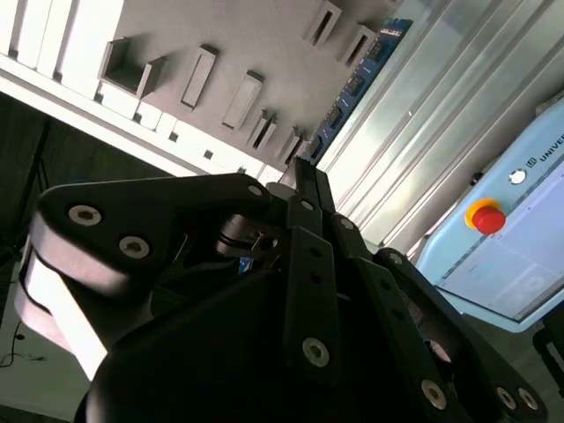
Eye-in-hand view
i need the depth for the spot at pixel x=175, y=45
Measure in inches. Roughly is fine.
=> 12 inches
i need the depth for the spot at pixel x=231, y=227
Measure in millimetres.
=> 110 millimetres
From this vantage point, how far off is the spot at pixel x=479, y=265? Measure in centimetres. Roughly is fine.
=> 41 centimetres
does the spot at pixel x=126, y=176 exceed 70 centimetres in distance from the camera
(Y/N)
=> Y
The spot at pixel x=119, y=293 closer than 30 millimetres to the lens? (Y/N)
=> N
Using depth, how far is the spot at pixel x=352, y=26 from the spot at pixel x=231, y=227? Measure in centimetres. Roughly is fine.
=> 27 centimetres
